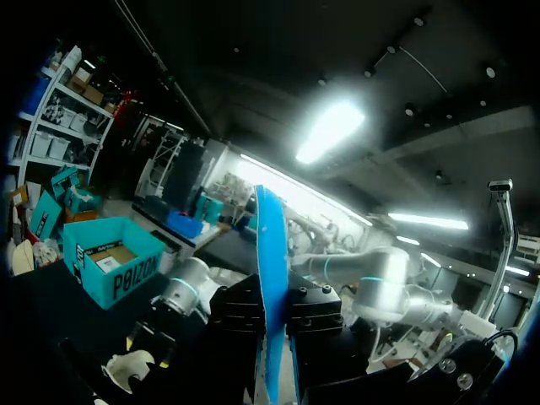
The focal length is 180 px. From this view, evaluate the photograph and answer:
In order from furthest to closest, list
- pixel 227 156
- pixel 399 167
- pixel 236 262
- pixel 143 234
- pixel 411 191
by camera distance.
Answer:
pixel 227 156, pixel 411 191, pixel 399 167, pixel 236 262, pixel 143 234

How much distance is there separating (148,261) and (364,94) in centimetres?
270.8

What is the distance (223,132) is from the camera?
17.100 ft

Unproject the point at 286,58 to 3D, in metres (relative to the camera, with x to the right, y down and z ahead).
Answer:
(0.152, -2.050, 1.803)

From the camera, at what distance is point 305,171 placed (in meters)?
5.18

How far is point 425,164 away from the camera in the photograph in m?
2.17

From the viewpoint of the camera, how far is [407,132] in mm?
1821

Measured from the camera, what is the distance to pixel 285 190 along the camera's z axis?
532.1 centimetres

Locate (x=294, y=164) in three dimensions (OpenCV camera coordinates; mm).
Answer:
(552, -1278, 5154)

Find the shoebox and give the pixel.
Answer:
(114, 270)

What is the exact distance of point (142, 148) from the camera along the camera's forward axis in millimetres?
3598

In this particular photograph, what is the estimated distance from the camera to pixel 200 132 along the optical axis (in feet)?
16.56

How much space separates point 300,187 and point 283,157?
1.04m

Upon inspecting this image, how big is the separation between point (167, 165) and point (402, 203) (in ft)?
20.22

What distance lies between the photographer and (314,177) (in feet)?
16.83

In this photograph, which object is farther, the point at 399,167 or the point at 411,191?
the point at 411,191

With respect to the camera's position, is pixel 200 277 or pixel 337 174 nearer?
pixel 200 277

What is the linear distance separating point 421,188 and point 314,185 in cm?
305.4

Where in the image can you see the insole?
(272,288)
